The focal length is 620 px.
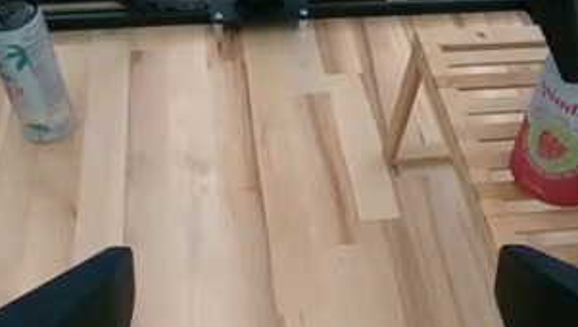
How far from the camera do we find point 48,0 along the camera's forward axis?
0.779 m

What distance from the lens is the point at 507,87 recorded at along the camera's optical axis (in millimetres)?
509

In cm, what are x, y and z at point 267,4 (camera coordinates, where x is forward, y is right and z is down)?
(78.1, -2.7, -20.0)

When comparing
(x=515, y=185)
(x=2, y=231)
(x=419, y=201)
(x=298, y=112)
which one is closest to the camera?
(x=515, y=185)

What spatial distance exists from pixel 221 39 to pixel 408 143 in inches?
10.54

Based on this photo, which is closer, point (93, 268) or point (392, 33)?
point (93, 268)

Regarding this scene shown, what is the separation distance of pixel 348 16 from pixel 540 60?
33.0cm

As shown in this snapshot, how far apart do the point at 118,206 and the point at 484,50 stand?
0.373 meters

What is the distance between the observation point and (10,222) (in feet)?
1.944

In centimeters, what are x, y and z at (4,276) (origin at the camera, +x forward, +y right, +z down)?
(55.8, -26.2, 10.3)

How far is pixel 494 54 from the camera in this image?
53.3cm

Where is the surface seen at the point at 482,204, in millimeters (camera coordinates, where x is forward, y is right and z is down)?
(436, 134, 29)

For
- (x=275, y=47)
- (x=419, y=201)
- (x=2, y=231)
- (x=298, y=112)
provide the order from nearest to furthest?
(x=2, y=231)
(x=419, y=201)
(x=298, y=112)
(x=275, y=47)

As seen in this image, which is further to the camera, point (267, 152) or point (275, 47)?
point (275, 47)

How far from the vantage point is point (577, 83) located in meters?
0.357

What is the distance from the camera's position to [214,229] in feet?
1.981

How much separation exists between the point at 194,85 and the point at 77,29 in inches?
7.05

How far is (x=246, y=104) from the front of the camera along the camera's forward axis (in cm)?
70.7

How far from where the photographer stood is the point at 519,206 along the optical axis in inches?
17.19

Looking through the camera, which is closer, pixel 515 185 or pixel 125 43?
pixel 515 185

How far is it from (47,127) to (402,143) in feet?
1.240

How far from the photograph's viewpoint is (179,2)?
2.546 ft

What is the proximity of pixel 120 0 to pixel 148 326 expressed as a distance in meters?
0.407
